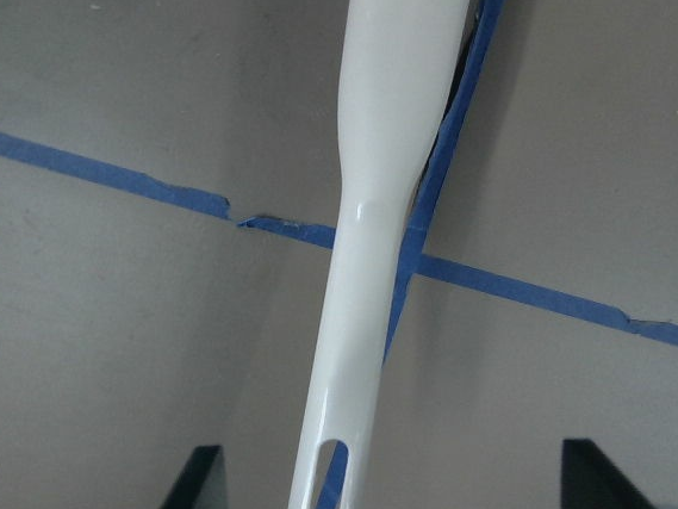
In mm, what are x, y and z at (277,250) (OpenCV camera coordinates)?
(-28, -2, 250)

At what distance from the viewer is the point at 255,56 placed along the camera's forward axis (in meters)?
0.230

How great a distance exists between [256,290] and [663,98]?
0.635 feet

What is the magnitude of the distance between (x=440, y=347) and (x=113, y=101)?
0.594 feet

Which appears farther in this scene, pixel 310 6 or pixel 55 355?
pixel 55 355

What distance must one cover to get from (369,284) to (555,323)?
11.6cm

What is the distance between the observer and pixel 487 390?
0.264 meters

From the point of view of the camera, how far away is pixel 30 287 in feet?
0.847

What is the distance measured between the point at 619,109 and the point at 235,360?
20.4 centimetres

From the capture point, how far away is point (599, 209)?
241mm

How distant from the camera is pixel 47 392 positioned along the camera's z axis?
0.272 metres

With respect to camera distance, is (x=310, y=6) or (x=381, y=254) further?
(x=310, y=6)

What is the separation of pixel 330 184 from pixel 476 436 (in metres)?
0.143

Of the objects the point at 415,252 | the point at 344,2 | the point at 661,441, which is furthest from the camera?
the point at 661,441

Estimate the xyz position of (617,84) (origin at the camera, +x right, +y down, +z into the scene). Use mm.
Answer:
(116, -71, 228)

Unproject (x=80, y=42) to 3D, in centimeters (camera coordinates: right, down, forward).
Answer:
(-10.7, -8.8, 23.1)

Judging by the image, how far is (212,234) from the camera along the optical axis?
249 millimetres

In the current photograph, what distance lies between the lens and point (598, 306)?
25.2 centimetres

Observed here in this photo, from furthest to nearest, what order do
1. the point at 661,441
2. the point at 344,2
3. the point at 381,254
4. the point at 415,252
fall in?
the point at 661,441
the point at 415,252
the point at 344,2
the point at 381,254

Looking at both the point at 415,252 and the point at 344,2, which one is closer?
the point at 344,2

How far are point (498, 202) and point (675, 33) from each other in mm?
97

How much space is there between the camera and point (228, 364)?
265 millimetres

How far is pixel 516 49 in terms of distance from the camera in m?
0.226
